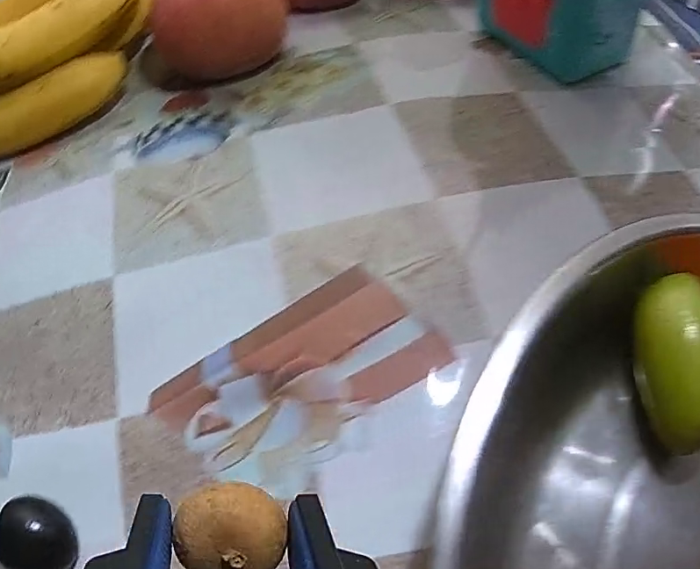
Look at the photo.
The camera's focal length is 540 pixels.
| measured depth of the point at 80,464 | 16.4 centimetres |
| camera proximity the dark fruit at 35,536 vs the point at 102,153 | the dark fruit at 35,536 |
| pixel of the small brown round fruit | 228,531 |
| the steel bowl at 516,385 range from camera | 14.1 centimetres |
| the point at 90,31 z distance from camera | 23.8 centimetres |
